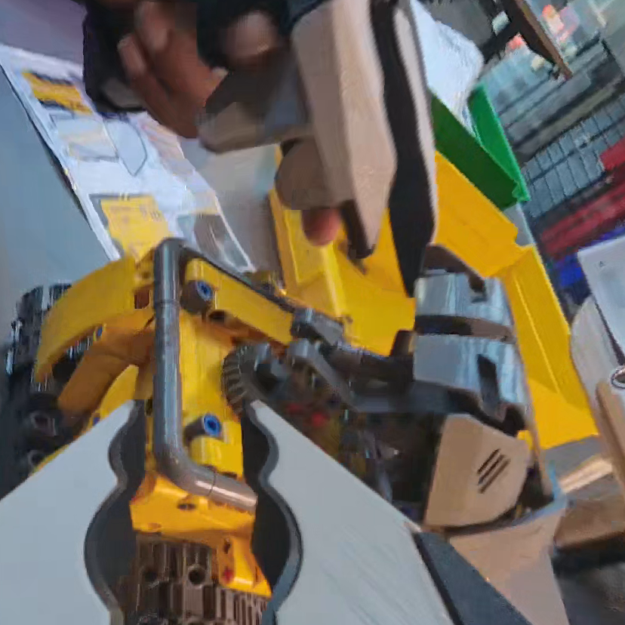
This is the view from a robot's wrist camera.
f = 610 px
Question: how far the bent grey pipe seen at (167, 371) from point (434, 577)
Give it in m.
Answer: Around 0.091 m.

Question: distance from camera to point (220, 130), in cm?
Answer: Approximately 21.4 cm.

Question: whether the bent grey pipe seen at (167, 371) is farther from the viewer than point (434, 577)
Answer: Yes.

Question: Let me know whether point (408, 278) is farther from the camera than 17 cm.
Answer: Yes.

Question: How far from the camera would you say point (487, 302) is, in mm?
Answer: It's roughly 205 mm from the lens.

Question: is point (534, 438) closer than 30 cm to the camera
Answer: Yes.

